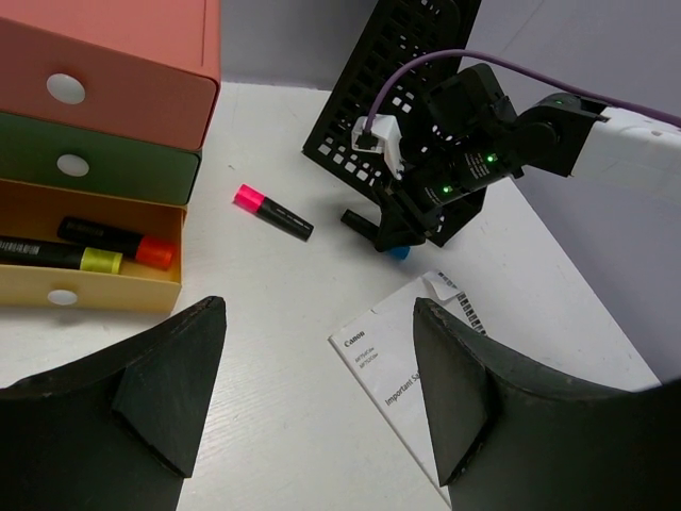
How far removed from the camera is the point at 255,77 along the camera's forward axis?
674 mm

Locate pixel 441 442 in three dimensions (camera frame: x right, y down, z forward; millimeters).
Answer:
(29, 49, 111)

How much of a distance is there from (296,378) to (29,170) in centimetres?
30.1

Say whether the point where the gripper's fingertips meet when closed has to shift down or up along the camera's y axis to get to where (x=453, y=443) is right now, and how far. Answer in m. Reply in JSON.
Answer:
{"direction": "down", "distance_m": 0.027}

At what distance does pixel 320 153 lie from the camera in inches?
24.10

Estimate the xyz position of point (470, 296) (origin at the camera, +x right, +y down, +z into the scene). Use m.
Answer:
(0.204, 0.054, 0.615)

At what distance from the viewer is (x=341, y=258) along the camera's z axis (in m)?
0.548

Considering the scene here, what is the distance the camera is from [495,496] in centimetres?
7.8

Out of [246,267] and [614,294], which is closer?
[246,267]

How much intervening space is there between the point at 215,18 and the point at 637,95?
0.728 m

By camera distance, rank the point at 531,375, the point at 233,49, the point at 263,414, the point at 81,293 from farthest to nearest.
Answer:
the point at 233,49, the point at 263,414, the point at 81,293, the point at 531,375

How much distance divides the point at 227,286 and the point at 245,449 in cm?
16.7

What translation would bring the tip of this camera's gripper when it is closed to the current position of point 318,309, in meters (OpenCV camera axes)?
(-0.011, 0.041, 0.341)

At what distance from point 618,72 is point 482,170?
50.5 centimetres

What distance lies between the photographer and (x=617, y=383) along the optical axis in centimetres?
65.1

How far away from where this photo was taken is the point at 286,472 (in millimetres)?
381

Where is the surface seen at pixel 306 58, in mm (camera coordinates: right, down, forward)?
(-42, -332, 684)

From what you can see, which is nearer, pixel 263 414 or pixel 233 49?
pixel 263 414

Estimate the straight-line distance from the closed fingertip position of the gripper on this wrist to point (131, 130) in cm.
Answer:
24.6

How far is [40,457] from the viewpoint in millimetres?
59

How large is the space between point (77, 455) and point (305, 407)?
375mm

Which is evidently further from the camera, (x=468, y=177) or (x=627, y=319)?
(x=627, y=319)

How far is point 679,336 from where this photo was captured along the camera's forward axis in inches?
27.87

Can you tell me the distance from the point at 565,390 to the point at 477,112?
39.5 centimetres

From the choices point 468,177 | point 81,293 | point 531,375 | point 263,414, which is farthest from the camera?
point 468,177

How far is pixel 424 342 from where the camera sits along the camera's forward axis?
131mm

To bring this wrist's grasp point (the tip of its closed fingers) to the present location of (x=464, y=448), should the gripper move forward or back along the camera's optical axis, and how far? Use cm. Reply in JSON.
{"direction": "back", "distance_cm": 5.9}
